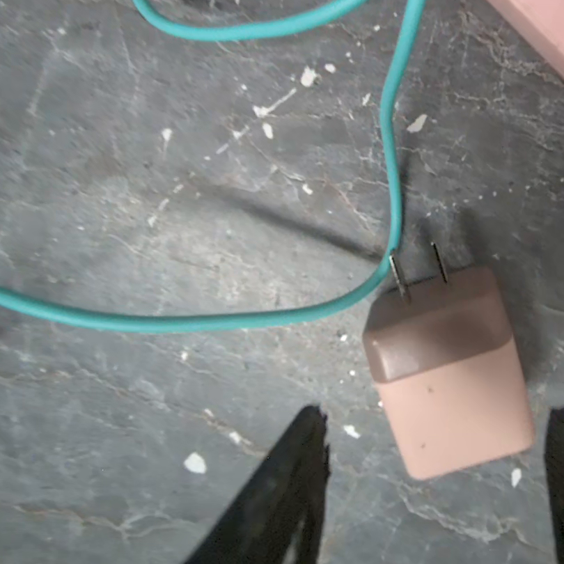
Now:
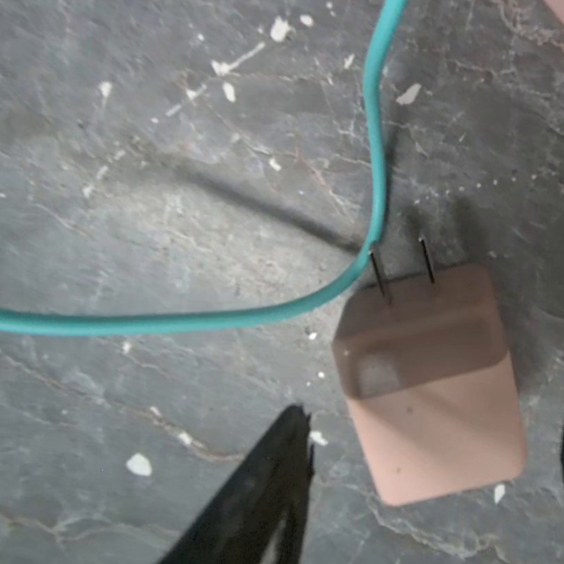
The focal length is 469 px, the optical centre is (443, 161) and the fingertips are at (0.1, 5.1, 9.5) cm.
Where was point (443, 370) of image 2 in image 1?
[458, 353]
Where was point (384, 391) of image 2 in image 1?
[406, 374]
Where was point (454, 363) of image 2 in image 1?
[467, 347]
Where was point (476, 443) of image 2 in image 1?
[492, 421]
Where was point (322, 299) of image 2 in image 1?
[351, 301]
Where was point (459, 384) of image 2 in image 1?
[473, 366]
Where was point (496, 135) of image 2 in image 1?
[493, 153]
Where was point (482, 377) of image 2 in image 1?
[493, 359]
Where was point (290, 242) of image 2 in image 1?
[321, 255]
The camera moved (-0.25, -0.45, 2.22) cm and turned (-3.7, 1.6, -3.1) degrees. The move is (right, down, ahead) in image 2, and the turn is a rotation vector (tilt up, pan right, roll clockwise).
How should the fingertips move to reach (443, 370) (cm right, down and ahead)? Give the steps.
Same point in image 1: (458, 353)
Lens distortion: small
With the camera's turn undone = (458, 353) rotated by (3.7, -1.6, 3.1) degrees = (435, 319)
Shift in y = 319 - 370 = -51 px
Pixels from centre = 319 - 161 = 158 px
Depth = (focal length * move down - pixels from centre * move ahead) / shift = (469 * (-0.45) - 158 * 2.22) / (-51) = (-211.05 - 350.76) / (-51) = -561.81 / (-51) = 11.0 cm
Right of the camera: about 0.0 cm
Down from the camera: about 4.6 cm
Offset = (right, down, depth) - fingertips = (0.0, 4.6, 11.0) - (0.1, 5.1, 9.5) = (-0.1, -0.5, 1.5) cm
Would the fingertips close on that exact spot? no
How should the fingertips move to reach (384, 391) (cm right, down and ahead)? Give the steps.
Same point in image 1: (406, 374)
Lens distortion: small
With the camera's turn undone = (406, 374) rotated by (3.7, -1.6, 3.1) degrees = (384, 336)
Shift in y = 336 - 391 = -55 px
Pixels from centre = 336 - 161 = 175 px
Depth = (focal length * move down - pixels from centre * move ahead) / shift = (469 * (-0.45) - 175 * 2.22) / (-55) = (-211.05 - 388.5) / (-55) = -599.55 / (-55) = 10.9 cm
Right of the camera: about -1.4 cm
Down from the camera: about 5.0 cm
Offset = (right, down, depth) - fingertips = (-1.4, 5.0, 10.9) - (0.1, 5.1, 9.5) = (-1.5, -0.1, 1.4) cm
Would the fingertips close on that exact spot? maybe
